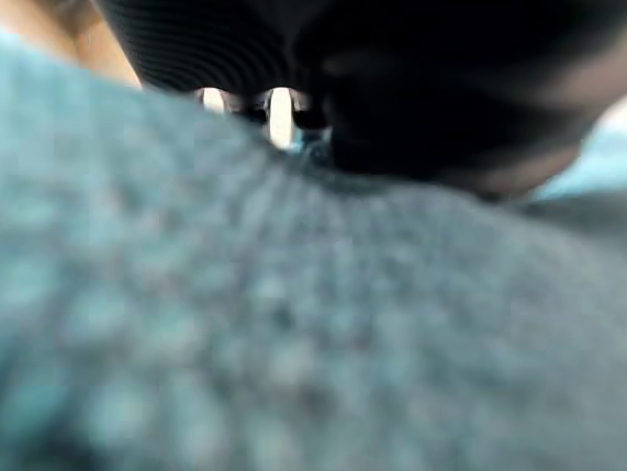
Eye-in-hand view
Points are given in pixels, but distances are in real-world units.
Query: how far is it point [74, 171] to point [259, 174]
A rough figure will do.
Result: about 3cm
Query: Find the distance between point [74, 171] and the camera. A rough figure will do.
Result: about 5cm
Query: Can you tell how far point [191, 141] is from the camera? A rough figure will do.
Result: about 6cm
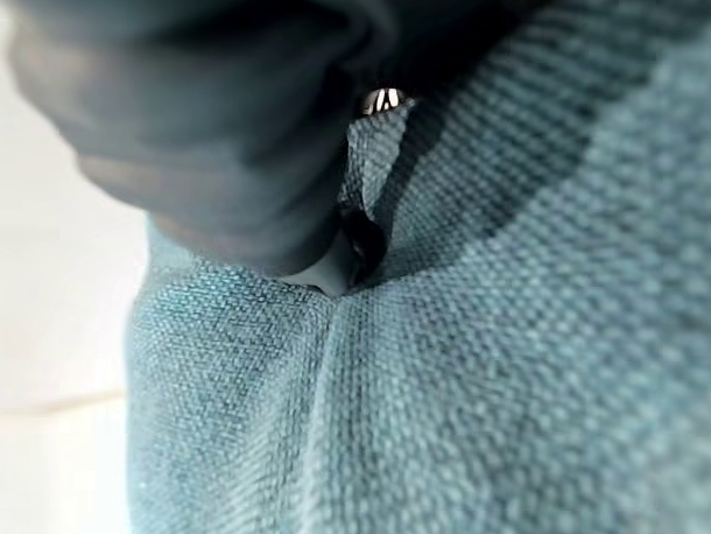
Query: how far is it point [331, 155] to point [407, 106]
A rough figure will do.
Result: about 3cm
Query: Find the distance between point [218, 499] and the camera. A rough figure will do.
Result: about 10cm
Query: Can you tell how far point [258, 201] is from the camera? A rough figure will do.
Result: about 6cm
